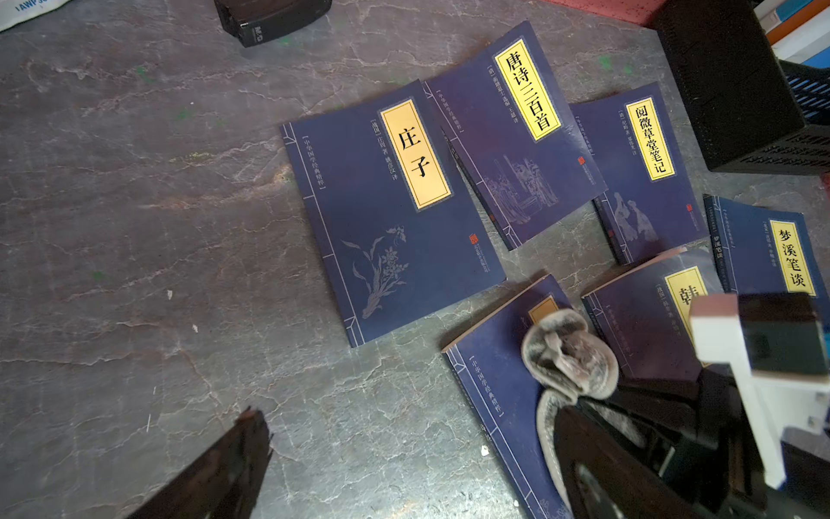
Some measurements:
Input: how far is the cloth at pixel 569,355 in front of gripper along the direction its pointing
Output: 10.9 centimeters
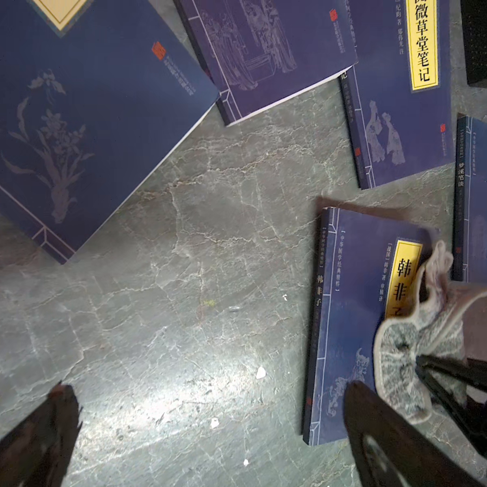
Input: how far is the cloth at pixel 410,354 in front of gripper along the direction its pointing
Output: 12.4 centimeters
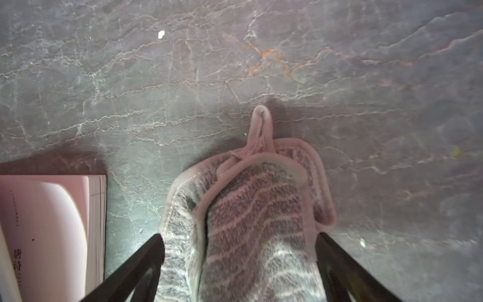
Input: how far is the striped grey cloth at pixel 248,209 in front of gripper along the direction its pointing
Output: 2.0 centimeters
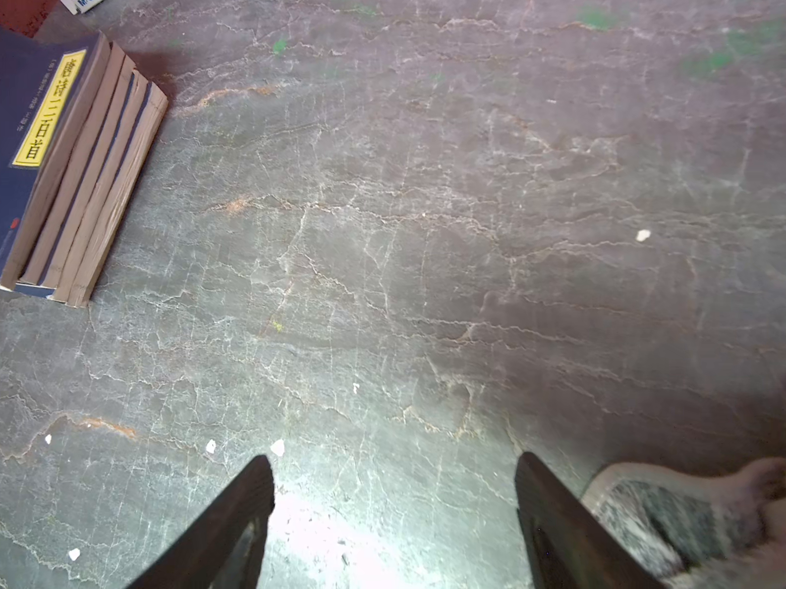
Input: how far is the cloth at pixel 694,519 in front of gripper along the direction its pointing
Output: 2.3 centimeters
